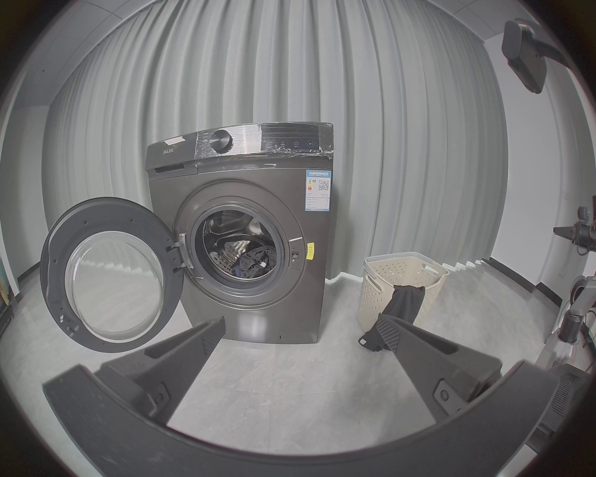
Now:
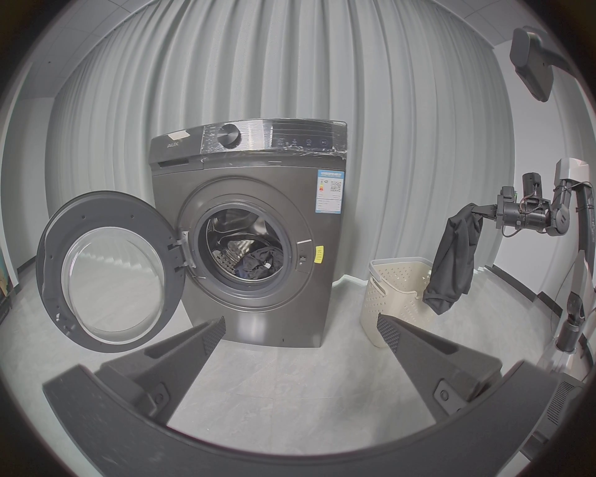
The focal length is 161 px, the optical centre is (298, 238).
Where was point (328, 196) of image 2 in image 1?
[317, 195]
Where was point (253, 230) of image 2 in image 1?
[249, 231]
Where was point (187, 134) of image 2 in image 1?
[182, 139]
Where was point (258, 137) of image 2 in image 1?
[248, 141]
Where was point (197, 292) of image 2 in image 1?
[196, 292]
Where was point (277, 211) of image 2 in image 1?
[268, 211]
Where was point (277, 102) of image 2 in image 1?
[269, 105]
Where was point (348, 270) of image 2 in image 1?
[345, 267]
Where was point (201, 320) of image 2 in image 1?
[201, 320]
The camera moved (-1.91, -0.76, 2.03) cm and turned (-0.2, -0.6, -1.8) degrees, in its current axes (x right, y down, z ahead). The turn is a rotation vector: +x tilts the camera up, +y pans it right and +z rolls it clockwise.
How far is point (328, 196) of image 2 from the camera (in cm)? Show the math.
In image 1: (317, 195)
Lens distortion: small
Corrected for the turn = (317, 195) rotated by (0.2, 0.6, 1.8) degrees = (320, 195)
Parallax in x = 320 - 328 = -8 px, too small to triangulate
Depth by eye ≈ 40.5 cm
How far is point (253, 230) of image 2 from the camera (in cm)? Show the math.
In image 1: (249, 231)
Lens distortion: small
Corrected for the turn = (249, 231) rotated by (0.2, 0.6, 1.8) degrees = (251, 229)
Parallax in x = 251 - 253 = -2 px, too small to triangulate
Depth by eye ≈ 76.1 cm
